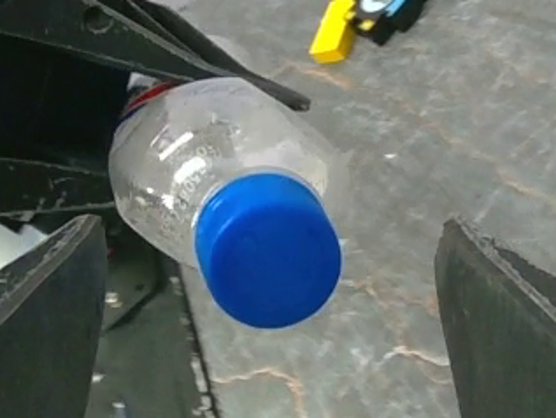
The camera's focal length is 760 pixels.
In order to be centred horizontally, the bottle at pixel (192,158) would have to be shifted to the right.
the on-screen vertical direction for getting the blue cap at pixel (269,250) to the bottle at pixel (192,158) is up
